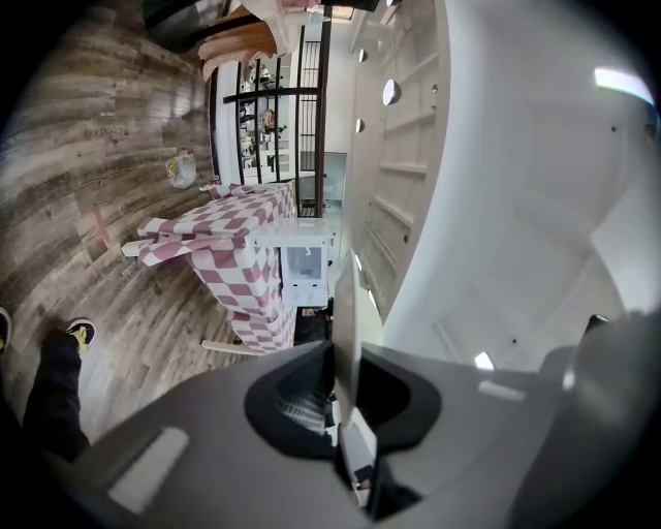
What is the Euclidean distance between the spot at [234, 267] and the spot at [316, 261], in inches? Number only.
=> 17.8
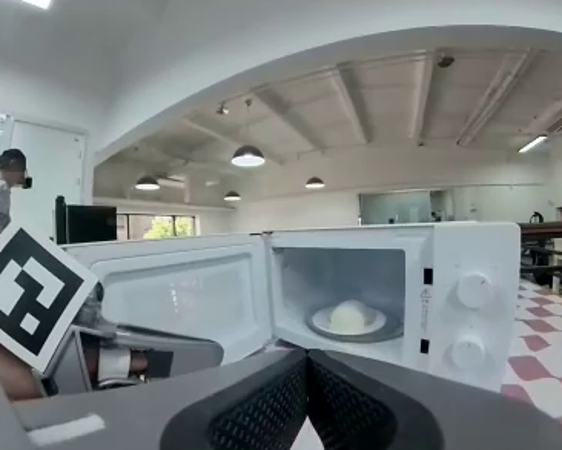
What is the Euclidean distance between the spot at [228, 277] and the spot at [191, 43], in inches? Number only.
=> 92.9
